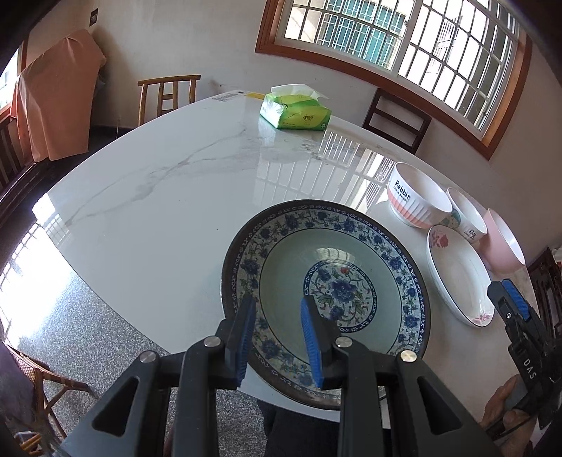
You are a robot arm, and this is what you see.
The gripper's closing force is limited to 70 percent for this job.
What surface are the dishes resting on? They are resting on a smooth, white table.
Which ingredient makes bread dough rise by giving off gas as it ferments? Yeast
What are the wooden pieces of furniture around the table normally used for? They are chairs, which are used for sitting on.
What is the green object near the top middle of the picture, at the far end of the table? It is a pack of tissues.
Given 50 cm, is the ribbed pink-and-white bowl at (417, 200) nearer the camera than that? Yes
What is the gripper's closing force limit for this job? The closing force is limited to 70 percent.
